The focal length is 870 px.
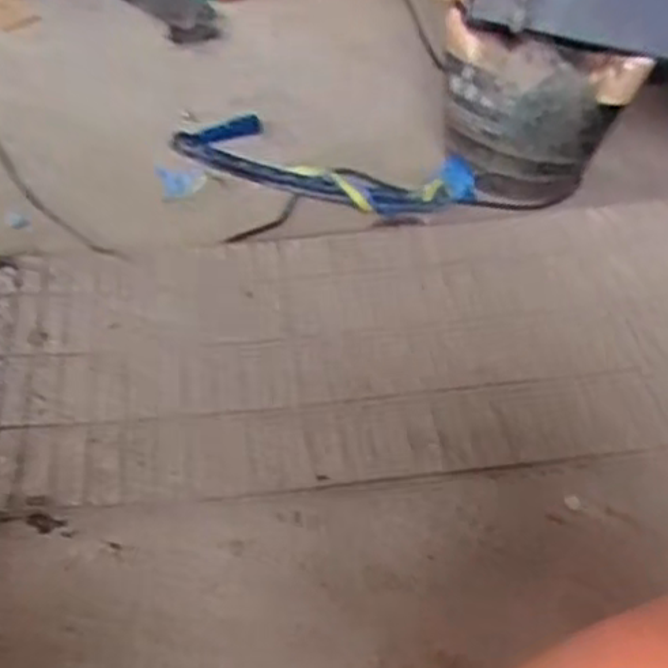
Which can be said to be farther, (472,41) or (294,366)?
(472,41)

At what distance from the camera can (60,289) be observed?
1293 mm

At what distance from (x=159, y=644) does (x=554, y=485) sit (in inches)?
18.97

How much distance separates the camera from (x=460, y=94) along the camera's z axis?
177.1 centimetres

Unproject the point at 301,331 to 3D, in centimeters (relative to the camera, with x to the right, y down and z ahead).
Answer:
(-4.5, -0.2, 122.0)

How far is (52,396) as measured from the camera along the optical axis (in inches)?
44.09

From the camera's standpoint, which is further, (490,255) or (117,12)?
(117,12)

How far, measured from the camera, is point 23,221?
4.849 ft

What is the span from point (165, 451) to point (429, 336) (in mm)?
391

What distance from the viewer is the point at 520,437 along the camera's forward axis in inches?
41.93

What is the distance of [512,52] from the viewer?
1.66 meters

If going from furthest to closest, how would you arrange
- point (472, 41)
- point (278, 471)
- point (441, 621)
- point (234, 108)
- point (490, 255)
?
point (234, 108), point (472, 41), point (490, 255), point (278, 471), point (441, 621)

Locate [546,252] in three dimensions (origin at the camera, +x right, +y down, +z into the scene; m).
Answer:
(0.318, -0.120, 1.343)

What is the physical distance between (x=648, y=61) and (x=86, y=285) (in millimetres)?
1098

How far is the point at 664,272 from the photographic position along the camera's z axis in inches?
51.42

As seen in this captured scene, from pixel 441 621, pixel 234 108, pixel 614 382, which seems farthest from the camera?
pixel 234 108

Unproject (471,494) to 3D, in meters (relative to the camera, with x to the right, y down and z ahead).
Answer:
(0.159, 0.186, 0.998)

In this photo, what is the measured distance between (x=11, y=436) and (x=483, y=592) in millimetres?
596

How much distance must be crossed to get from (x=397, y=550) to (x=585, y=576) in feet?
0.67

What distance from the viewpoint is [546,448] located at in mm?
1049

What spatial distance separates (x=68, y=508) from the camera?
0.99 meters

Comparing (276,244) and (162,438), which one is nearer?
(162,438)

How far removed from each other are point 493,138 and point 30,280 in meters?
0.89
